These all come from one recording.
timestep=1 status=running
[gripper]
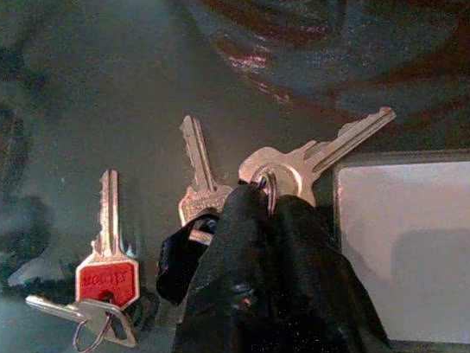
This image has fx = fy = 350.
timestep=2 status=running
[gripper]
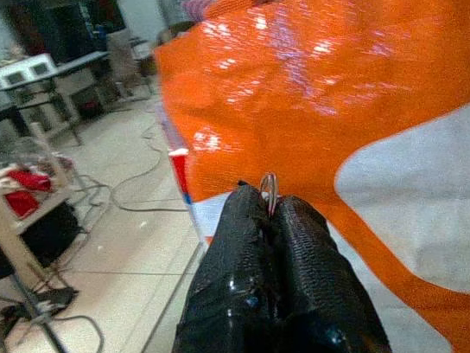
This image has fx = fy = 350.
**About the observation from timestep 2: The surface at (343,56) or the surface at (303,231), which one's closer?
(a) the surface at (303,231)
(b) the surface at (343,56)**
a

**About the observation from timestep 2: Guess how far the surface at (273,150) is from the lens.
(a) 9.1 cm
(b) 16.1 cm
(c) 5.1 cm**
b

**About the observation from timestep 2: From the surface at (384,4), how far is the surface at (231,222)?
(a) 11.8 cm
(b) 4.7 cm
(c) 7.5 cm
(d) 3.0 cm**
a

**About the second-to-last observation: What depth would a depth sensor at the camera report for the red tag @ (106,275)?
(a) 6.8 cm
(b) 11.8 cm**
b

